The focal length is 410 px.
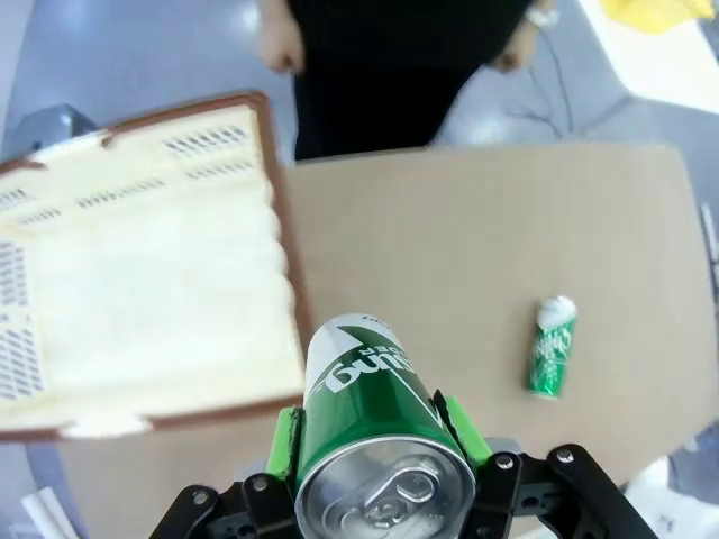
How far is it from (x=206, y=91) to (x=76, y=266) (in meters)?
1.21

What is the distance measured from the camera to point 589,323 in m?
0.56

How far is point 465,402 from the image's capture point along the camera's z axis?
51.4cm

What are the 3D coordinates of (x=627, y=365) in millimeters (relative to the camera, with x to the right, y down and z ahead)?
(439, 146, 561)

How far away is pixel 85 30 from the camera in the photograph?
1.34 m

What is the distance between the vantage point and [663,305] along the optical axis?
0.59m

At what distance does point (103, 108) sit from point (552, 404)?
1.77 meters

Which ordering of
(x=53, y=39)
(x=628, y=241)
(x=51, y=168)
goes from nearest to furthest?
(x=51, y=168)
(x=628, y=241)
(x=53, y=39)

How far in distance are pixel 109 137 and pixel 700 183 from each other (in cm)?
252.2

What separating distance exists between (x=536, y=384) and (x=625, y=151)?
17.89 inches

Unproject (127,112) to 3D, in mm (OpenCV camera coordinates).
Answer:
(-924, -651, 1348)

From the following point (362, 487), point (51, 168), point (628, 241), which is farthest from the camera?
point (628, 241)

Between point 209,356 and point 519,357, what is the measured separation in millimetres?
410

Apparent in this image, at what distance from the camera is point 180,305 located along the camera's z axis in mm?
471

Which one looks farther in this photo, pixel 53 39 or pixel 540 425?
pixel 53 39

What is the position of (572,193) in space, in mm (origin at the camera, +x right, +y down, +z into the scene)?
(332, -130, 572)

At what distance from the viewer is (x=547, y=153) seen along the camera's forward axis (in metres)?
0.57

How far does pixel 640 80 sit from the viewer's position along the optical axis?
64.7 cm

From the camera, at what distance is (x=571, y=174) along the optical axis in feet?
1.89

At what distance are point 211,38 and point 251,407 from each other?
1.66 meters

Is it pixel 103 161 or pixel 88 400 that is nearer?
pixel 103 161

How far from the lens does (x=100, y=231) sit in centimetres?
46.0

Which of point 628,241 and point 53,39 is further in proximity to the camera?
point 53,39
